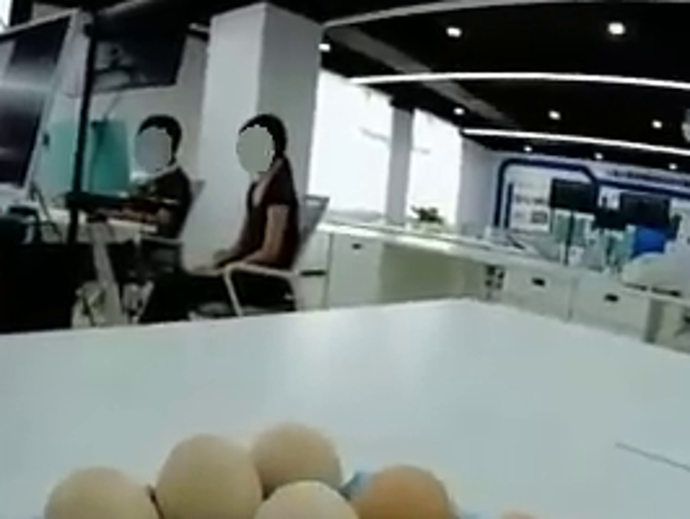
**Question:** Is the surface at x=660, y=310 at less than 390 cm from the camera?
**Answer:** yep

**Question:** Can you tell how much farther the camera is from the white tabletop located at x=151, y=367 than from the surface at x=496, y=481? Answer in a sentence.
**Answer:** Along the viewing axis, the white tabletop located at x=151, y=367 lies beyond the surface at x=496, y=481 by 11.6 cm.

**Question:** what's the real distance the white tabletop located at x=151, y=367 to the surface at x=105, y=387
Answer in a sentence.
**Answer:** The vector from the white tabletop located at x=151, y=367 to the surface at x=105, y=387 has a length of 7.0 cm.

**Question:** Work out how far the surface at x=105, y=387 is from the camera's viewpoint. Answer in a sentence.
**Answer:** The z-distance from the camera to the surface at x=105, y=387 is 36.4 cm.

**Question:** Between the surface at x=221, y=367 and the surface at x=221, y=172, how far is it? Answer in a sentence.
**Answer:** The surface at x=221, y=172 and the surface at x=221, y=367 are 421.9 cm apart.

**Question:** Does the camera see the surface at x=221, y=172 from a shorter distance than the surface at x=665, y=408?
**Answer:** nope

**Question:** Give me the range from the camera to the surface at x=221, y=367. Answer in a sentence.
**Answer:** Looking through the camera, the surface at x=221, y=367 is about 46.6 cm away.

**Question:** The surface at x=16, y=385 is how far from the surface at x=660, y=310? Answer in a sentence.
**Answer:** The estimated distance from the surface at x=16, y=385 to the surface at x=660, y=310 is 289.1 cm.

